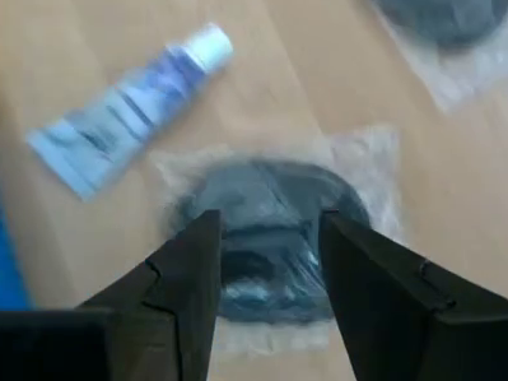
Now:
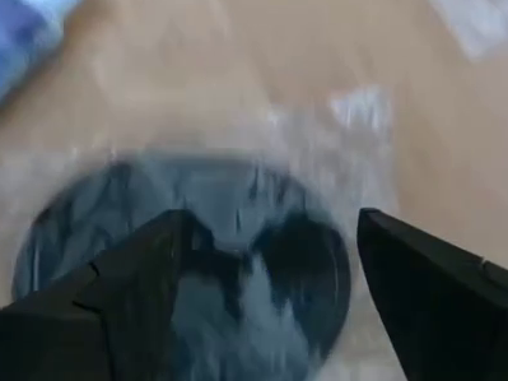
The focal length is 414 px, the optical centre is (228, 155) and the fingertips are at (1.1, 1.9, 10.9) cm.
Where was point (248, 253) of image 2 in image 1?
[305, 226]
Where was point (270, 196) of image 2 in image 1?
[322, 191]
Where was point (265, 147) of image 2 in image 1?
[318, 159]
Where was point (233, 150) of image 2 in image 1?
[298, 160]
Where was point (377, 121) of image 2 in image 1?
[389, 146]
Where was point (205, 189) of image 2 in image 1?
[283, 184]
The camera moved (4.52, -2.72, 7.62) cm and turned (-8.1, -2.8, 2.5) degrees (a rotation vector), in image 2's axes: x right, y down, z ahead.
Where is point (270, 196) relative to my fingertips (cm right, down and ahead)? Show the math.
Same point in image 1: (322, 191)
Lens distortion: small
Without the rotation = (322, 191) rotated by (8.1, 2.8, -2.5) degrees = (344, 128)
Parallax in x = 344 - 270 = 74 px
Pixels from centre = 344 - 228 = 116 px
Depth = (focal length × move right - pixels from centre × move ahead) / parallax = (414 × 4.52 - 116 × 7.62) / 74 = (1871.28 - 883.92) / 74 = 987.36 / 74 = 13.3 cm
Right of the camera = (x - centre x) × depth / focal length = (270 - 228) × 13.3 / 414 = 1.3 cm
Down from the camera = (y - centre y) × depth / focal length = (196 - 155) × 13.3 / 414 = 1.3 cm
Offset = (right, down, depth) - fingertips = (1.3, 1.3, 13.3) - (1.1, 1.9, 10.9) = (0.2, -0.6, 2.4) cm
If I closed now, would that point be between the fingertips? no
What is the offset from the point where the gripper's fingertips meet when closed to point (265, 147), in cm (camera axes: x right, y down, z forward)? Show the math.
Same point in image 1: (318, 159)
Lens distortion: small
Without the rotation = (318, 159) rotated by (8.1, 2.8, -2.5) degrees = (339, 95)
Parallax in x = 339 - 265 = 74 px
Pixels from centre = 339 - 228 = 111 px
Depth = (focal length × move right - pixels from centre × move ahead) / parallax = (414 × 4.52 - 111 × 7.62) / 74 = (1871.28 - 845.82) / 74 = 1025.46 / 74 = 13.9 cm
Right of the camera = (x - centre x) × depth / focal length = (265 - 228) × 13.9 / 414 = 1.2 cm
Down from the camera = (y - centre y) × depth / focal length = (147 - 155) × 13.9 / 414 = -0.3 cm
Offset = (right, down, depth) - fingertips = (1.2, -0.3, 13.9) - (1.1, 1.9, 10.9) = (0.1, -2.2, 3.0) cm
If I closed now, would that point be between the fingertips? no
